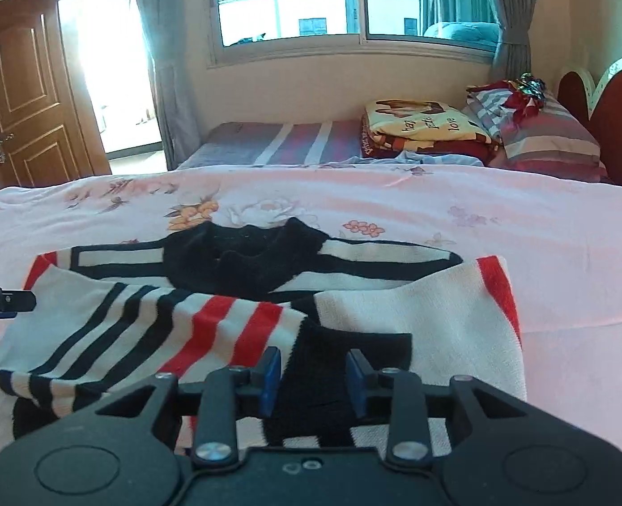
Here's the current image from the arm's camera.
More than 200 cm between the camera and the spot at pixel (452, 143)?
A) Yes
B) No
B) No
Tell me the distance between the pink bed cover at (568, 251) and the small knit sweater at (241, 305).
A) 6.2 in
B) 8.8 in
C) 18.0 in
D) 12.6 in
D) 12.6 in
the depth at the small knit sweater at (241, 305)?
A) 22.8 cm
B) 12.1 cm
A) 22.8 cm
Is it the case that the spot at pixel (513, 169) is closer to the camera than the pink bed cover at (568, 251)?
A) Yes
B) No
B) No
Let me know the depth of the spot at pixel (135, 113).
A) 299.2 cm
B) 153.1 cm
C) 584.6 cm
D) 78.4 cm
A) 299.2 cm
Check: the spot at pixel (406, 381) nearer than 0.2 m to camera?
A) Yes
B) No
A) Yes
